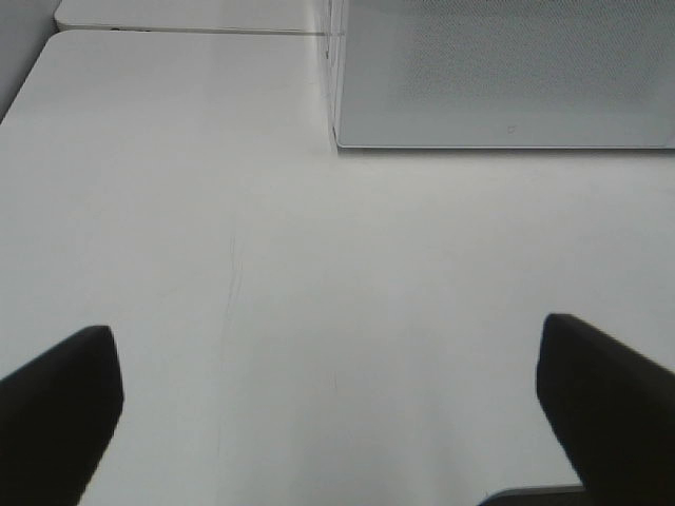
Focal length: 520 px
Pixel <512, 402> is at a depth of 37.9 cm.
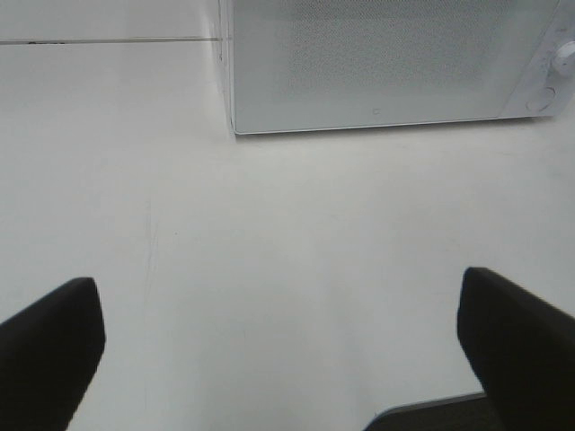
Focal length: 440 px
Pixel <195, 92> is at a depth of 57.7 cm.
